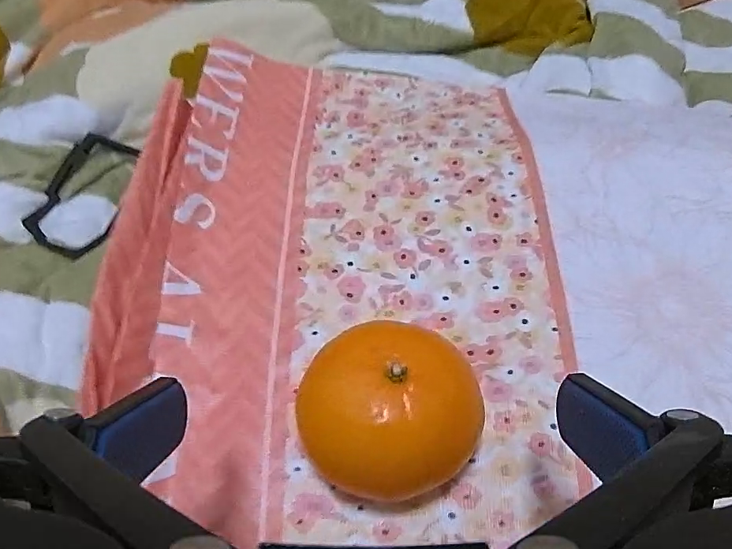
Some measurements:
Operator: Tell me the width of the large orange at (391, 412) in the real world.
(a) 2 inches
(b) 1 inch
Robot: a
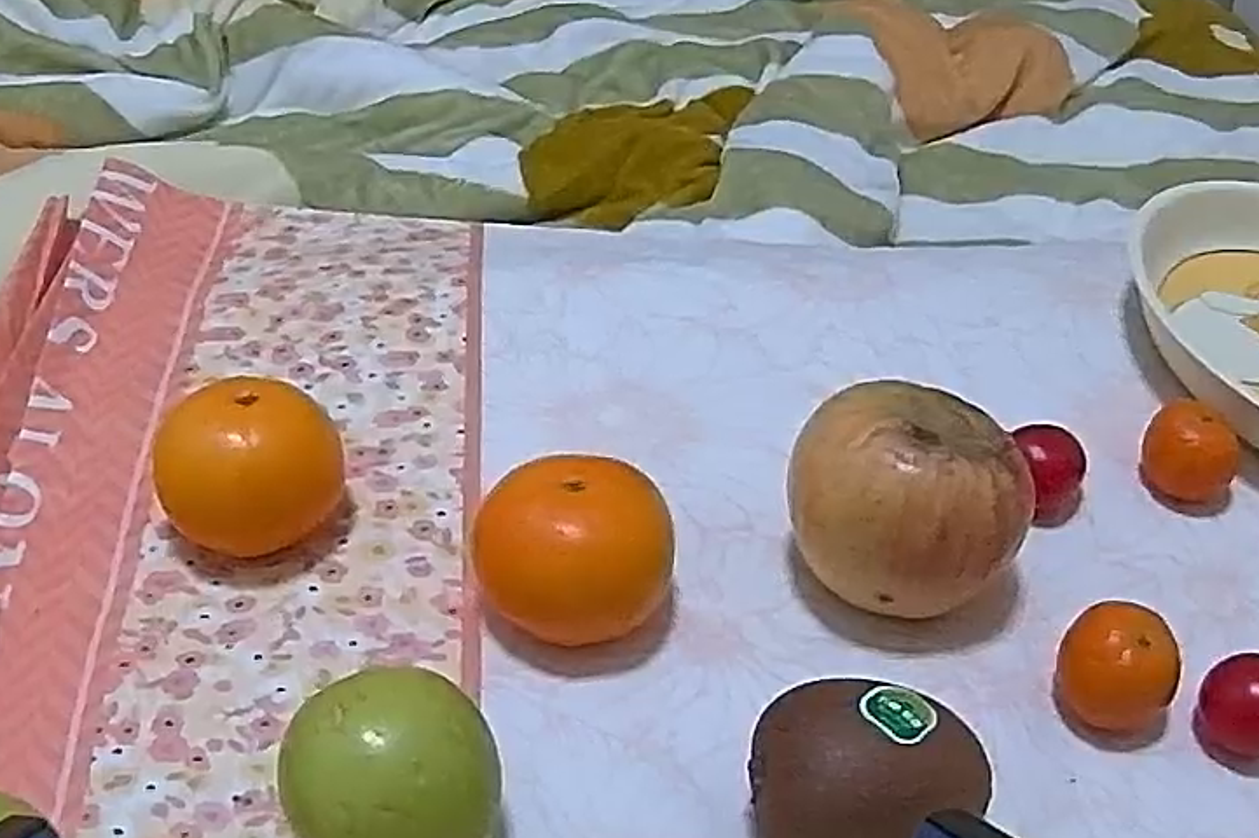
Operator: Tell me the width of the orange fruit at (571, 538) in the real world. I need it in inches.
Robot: 2 inches
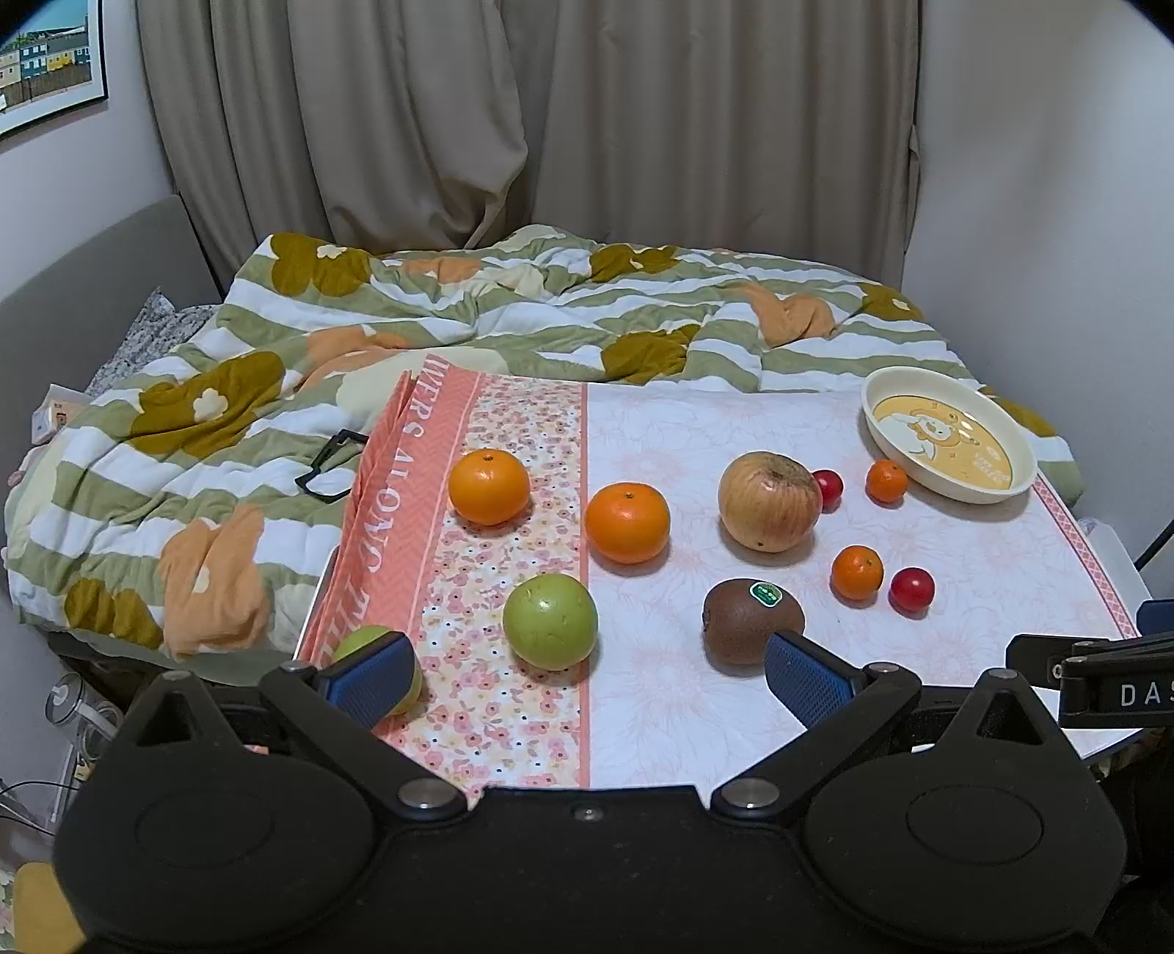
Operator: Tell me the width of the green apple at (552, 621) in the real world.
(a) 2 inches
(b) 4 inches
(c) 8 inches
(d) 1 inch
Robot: a
